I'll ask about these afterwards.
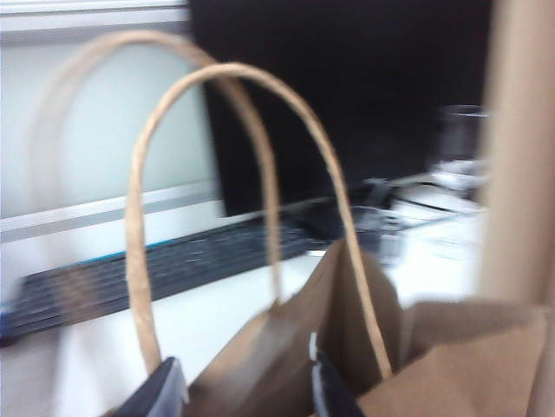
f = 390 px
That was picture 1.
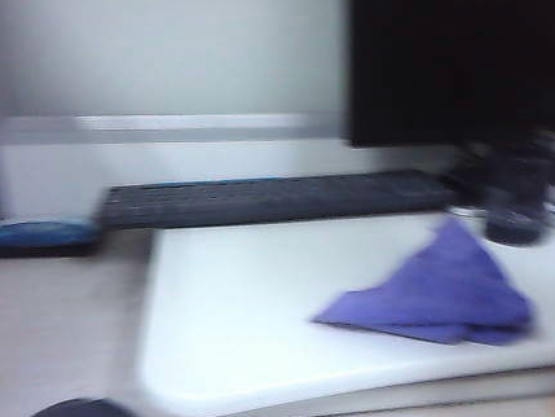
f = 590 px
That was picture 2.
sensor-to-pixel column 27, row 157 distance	79.3 cm
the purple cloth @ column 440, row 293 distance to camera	45.5 cm
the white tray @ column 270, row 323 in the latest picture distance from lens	47.4 cm
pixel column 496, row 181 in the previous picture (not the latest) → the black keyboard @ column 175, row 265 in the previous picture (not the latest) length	49.7 cm
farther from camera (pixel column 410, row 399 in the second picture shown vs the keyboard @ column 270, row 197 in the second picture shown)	the keyboard @ column 270, row 197 in the second picture shown
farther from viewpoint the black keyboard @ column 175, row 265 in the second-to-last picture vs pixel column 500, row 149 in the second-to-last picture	the black keyboard @ column 175, row 265 in the second-to-last picture
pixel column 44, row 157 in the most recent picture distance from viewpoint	79.6 cm
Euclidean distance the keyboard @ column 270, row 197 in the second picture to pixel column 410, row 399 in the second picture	35.6 cm
